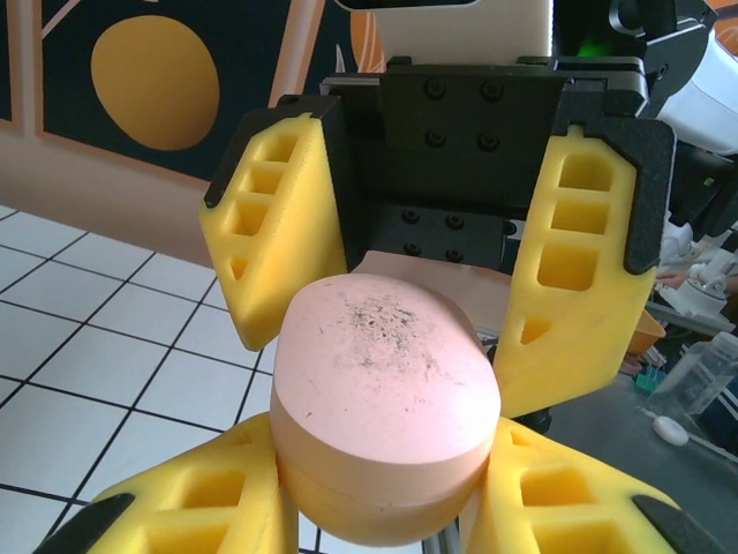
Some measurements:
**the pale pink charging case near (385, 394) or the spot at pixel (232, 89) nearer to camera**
the pale pink charging case near (385, 394)

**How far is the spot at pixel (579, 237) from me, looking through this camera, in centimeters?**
9.3 centimeters

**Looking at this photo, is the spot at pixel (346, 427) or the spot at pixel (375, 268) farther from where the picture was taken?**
the spot at pixel (375, 268)

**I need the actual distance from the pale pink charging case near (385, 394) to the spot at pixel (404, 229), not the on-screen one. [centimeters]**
10.3 centimeters

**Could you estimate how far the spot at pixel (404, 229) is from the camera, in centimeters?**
16.8 centimeters

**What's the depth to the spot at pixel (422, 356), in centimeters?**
8.0 centimeters

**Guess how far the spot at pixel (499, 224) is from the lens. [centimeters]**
15.1 centimeters

